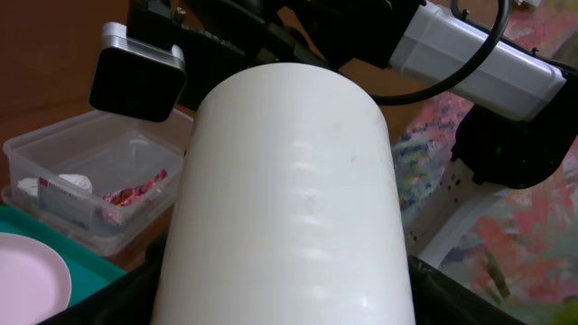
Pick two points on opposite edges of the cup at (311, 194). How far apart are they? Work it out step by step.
Real span ≈ 6.3 cm
Edges: (178, 194), (396, 194)
Span in the image = 396 − 178 = 218 px
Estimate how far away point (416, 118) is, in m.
0.93
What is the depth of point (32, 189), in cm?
39.2
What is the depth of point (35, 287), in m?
0.35
